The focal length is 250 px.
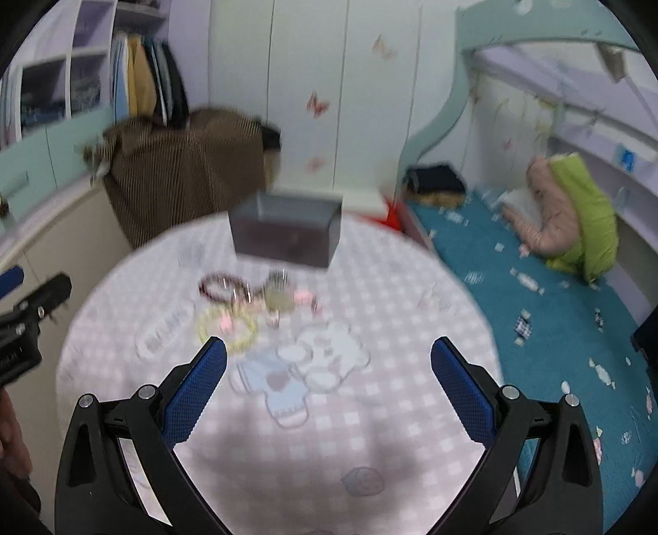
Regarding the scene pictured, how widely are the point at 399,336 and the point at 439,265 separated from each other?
15.7 centimetres

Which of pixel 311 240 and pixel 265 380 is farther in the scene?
pixel 311 240

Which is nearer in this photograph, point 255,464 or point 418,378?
point 255,464

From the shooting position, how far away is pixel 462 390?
7.4 cm

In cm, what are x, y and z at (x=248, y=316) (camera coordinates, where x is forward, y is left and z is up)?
(27.2, 9.0, -5.5)

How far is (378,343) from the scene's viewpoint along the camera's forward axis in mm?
249

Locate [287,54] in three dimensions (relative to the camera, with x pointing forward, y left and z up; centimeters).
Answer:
(97.4, 21.9, 112.5)

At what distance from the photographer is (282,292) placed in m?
0.305

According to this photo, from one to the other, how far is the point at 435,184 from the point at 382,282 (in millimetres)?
1061

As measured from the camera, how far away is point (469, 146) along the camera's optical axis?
1250mm

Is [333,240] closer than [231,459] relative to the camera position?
No

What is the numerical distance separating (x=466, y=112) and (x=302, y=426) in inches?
64.39

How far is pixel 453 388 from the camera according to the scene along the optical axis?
0.265ft

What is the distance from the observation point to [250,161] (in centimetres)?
92.2

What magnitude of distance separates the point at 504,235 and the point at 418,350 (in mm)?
1144

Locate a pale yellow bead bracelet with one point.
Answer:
(226,327)

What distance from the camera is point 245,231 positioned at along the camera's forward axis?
1.081 ft

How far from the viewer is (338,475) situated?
0.145 metres
